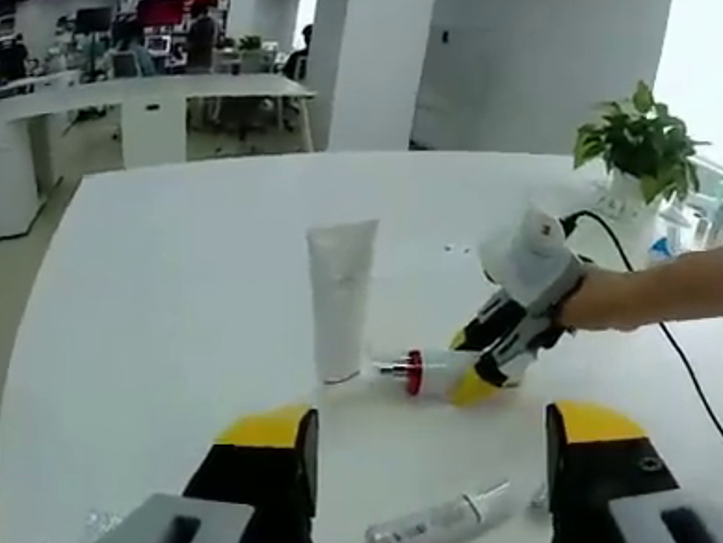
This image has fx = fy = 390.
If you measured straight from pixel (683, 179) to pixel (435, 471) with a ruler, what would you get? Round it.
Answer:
Just about 99 cm.
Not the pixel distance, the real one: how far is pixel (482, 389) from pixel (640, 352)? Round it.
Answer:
Somewhere around 28 cm.
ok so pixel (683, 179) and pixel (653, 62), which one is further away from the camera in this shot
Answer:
pixel (653, 62)
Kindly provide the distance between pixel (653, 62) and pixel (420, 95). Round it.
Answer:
approx 231 cm
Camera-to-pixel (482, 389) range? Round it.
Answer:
35 cm.
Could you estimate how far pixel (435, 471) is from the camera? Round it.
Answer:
It's about 31 cm away.
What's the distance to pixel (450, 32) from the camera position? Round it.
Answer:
Maybe 302 cm.
